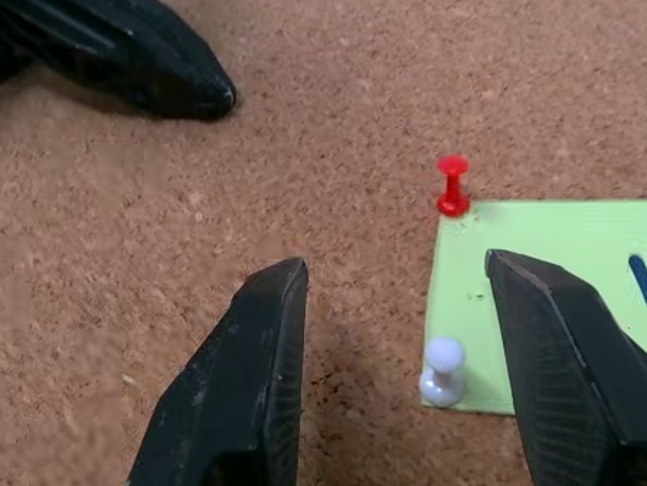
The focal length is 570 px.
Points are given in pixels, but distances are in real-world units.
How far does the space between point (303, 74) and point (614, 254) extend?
102 millimetres

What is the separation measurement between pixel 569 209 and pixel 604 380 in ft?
0.232

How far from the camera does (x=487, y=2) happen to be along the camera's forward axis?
186 millimetres

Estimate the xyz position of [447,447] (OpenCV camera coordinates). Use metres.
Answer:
(0.021, 0.035, 0.097)

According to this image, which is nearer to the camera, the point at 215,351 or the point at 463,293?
the point at 215,351

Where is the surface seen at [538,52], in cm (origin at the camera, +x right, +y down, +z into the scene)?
(6.4, -5.7, 16.4)

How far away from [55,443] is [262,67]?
119 millimetres

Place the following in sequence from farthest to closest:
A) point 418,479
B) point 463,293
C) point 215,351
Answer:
point 463,293 > point 418,479 > point 215,351

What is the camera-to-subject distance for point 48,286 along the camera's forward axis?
0.131 metres

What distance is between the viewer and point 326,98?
0.162 meters

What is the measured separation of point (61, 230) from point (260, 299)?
0.084m

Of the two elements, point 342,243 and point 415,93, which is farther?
point 415,93

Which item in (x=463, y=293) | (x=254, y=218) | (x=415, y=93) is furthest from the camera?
(x=415, y=93)

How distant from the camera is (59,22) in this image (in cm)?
15.0

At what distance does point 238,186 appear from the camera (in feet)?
0.471

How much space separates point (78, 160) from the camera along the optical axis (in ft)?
0.519

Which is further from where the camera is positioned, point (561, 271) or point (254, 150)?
point (254, 150)

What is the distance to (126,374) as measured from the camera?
11.4 cm

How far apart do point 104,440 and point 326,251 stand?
0.057 metres

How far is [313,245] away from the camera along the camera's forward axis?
0.422 feet

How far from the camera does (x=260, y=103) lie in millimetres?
165

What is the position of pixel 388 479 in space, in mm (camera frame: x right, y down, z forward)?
(11, 39, 95)
